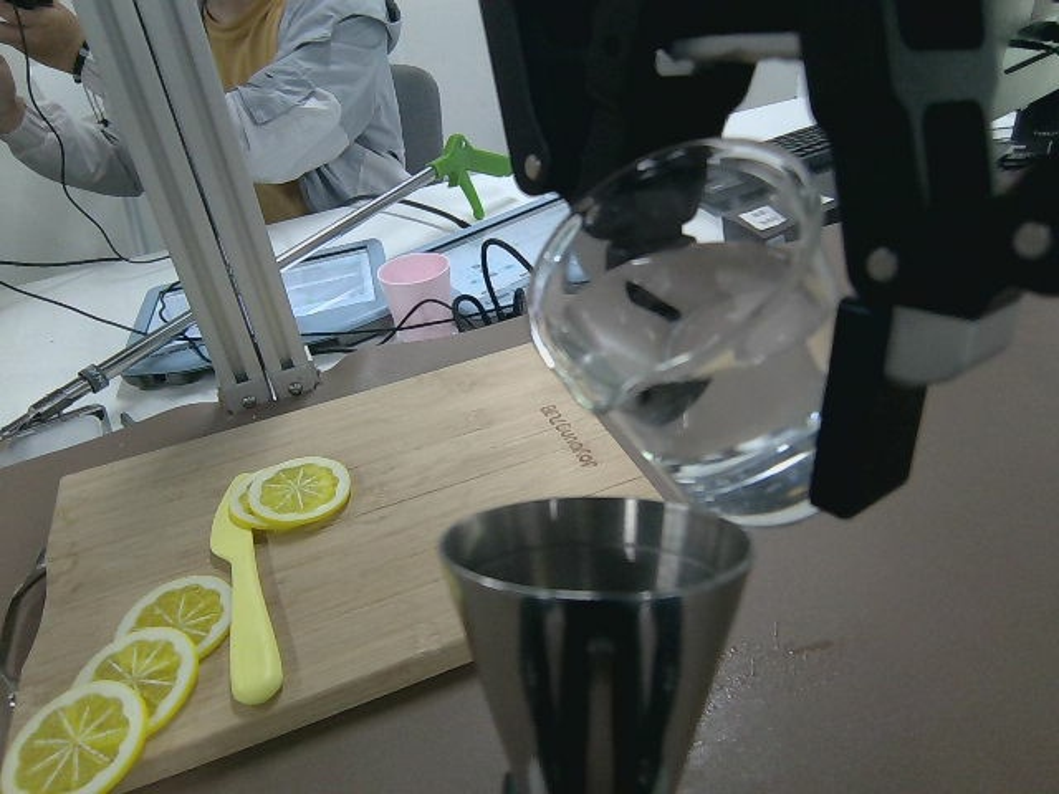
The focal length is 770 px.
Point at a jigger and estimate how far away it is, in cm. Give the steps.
Pixel: (598, 602)
Edge pixels: (470, 645), (723, 645)
Size in the image = 723 − 470 = 253 px
Physical size ≈ 3.5 cm
Depth = focal length × physical size / size in the image = 770 × 3.5 / 253 = 10.7 cm
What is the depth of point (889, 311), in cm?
11.8
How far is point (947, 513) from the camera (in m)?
0.408
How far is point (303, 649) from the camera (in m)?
0.359
